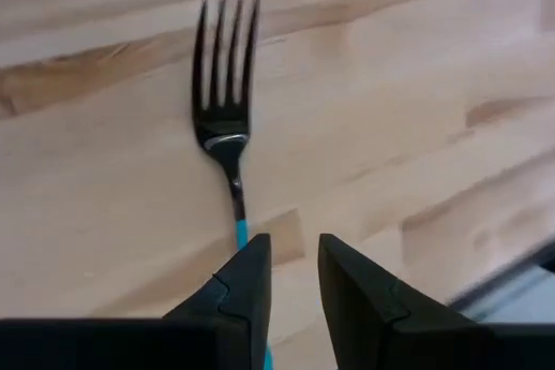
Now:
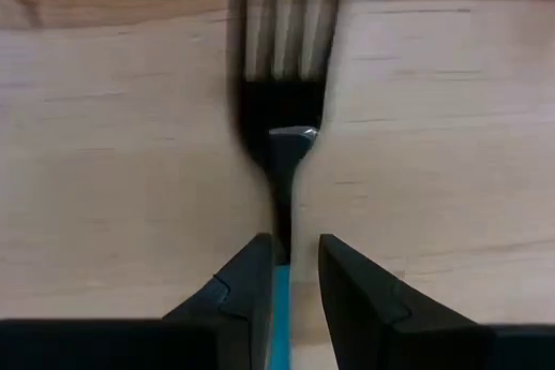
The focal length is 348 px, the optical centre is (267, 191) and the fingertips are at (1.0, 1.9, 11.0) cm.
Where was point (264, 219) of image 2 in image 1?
[225, 199]
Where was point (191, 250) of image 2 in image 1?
[166, 231]
